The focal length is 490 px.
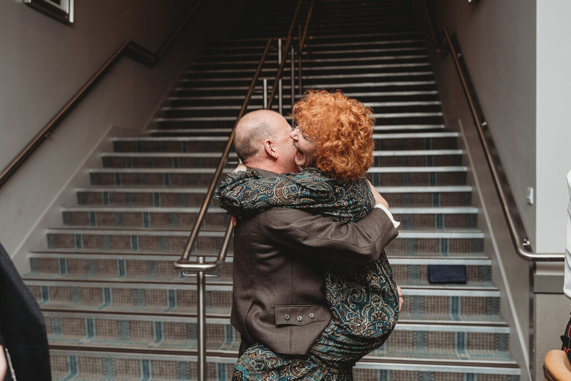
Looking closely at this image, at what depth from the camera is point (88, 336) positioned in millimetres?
3221

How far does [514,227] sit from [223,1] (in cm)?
698

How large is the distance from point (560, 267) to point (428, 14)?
373cm

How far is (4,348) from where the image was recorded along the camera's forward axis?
0.79m

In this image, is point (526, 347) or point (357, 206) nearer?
point (357, 206)

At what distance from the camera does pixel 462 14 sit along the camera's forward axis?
13.6ft

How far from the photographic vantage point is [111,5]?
4.81m

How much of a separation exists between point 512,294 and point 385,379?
88 cm

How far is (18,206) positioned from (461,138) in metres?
3.57

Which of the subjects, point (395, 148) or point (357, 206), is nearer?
point (357, 206)

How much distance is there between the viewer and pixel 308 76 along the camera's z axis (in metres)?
6.18

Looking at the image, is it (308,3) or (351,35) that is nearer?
(351,35)

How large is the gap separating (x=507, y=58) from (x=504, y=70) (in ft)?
0.27

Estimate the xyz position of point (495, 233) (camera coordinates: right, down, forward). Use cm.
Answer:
(136, 28, 322)

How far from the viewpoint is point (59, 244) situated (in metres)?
3.88

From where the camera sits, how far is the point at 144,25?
5578mm

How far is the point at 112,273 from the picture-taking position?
3.62 m

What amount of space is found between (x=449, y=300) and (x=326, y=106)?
96.5 inches

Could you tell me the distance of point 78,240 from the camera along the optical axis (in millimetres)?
3887

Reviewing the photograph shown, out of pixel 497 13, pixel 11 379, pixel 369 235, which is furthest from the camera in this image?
pixel 497 13

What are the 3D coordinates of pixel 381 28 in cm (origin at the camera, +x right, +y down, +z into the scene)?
(145, -244, 746)

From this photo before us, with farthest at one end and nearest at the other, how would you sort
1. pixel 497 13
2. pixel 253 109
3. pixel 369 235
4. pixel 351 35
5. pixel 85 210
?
pixel 351 35
pixel 253 109
pixel 85 210
pixel 497 13
pixel 369 235

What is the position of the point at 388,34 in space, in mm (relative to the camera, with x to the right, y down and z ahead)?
(1445, -2174, 6914)
